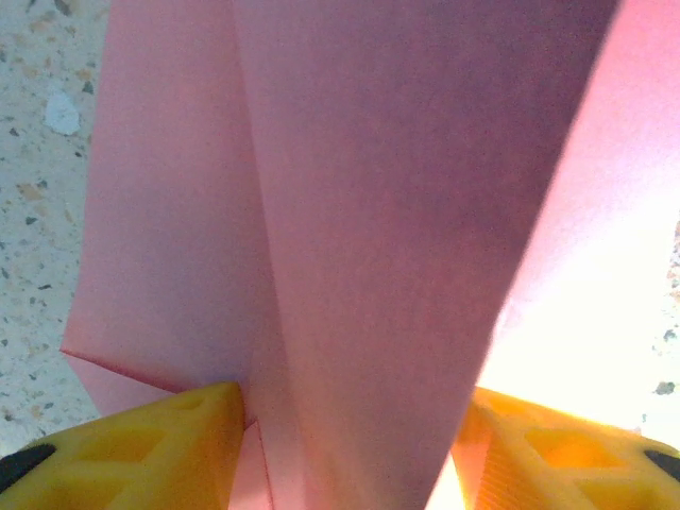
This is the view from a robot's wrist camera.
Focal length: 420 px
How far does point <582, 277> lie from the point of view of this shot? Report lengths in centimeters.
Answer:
It's roughly 8.2 centimeters from the lens.
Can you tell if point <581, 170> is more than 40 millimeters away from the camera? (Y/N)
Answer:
Y
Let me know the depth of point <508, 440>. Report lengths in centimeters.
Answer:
Somewhere near 6.6 centimeters.
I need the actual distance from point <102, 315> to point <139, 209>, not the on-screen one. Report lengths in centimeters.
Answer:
Around 2.7 centimeters, point to point.
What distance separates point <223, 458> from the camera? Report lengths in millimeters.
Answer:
That's 81 millimeters.
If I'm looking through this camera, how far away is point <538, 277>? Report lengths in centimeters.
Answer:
Point <538, 277> sits about 8.2 centimeters away.
